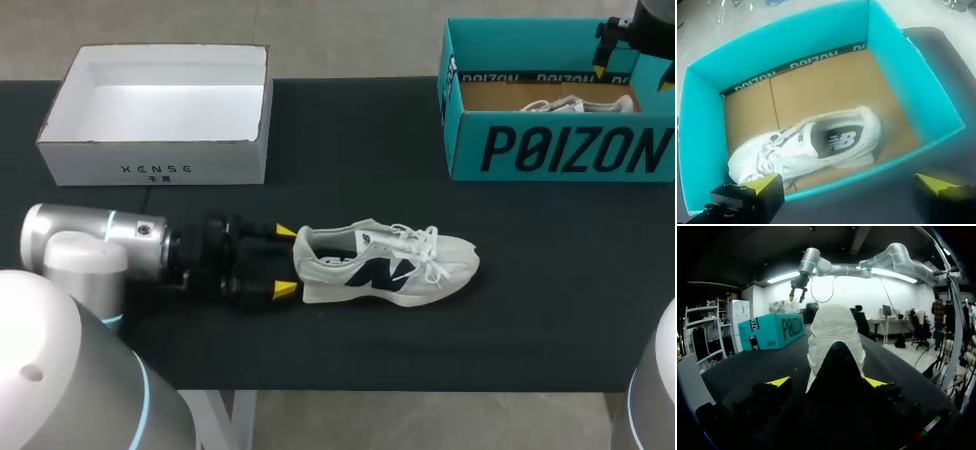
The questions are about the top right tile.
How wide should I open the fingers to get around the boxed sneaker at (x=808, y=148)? 7.3 centimetres
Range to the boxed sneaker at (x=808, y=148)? 22.8 centimetres
